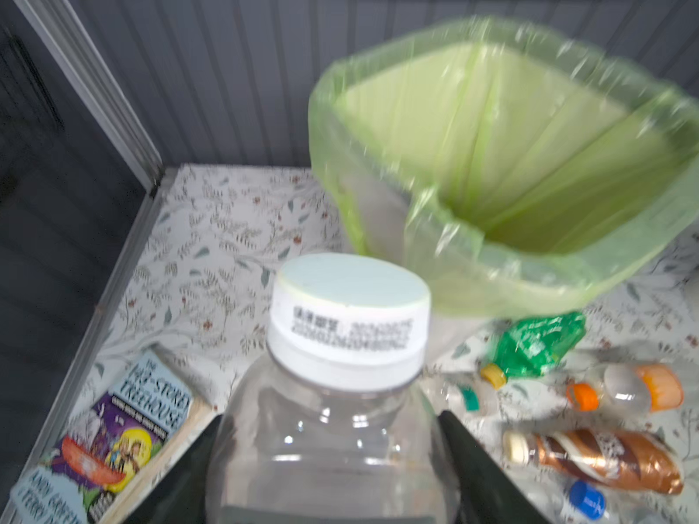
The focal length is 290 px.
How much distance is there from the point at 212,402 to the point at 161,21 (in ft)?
1.75

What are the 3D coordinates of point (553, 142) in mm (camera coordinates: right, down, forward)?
(213, -118, 324)

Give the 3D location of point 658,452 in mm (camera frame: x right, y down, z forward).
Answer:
(333, 193, 341)

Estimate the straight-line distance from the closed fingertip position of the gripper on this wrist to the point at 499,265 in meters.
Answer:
0.12

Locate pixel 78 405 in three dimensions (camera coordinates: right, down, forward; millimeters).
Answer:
(-377, 187, 385)

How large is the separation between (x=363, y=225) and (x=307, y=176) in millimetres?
392

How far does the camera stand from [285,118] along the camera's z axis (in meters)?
0.56

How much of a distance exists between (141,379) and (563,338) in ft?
1.91

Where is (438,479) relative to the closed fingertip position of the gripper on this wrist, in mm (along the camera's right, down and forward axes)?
(27, -4, -24)

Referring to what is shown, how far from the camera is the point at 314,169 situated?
257 mm

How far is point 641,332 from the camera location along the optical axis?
1.566 feet

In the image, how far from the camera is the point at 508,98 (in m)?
0.34

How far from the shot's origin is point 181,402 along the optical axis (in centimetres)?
36.7

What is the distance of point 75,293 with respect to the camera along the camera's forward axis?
18.25 inches

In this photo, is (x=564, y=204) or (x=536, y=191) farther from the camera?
(x=536, y=191)

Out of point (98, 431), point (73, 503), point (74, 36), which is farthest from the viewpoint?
point (74, 36)

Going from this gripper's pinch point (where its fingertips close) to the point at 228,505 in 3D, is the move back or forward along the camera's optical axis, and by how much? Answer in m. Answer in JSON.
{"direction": "back", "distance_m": 0.034}

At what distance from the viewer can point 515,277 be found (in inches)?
6.40

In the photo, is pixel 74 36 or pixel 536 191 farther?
pixel 74 36

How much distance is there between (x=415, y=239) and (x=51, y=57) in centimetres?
61.0

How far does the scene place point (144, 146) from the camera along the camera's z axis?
59.2 centimetres

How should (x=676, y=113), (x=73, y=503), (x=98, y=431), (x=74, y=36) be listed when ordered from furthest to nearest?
(x=74, y=36)
(x=98, y=431)
(x=73, y=503)
(x=676, y=113)

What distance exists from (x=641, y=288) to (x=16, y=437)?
3.162ft

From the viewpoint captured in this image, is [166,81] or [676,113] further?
[166,81]

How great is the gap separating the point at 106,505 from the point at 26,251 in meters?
0.33

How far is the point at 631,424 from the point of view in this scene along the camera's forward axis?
413mm

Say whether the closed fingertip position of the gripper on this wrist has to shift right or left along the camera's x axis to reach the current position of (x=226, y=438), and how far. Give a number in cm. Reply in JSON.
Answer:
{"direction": "left", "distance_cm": 2.4}
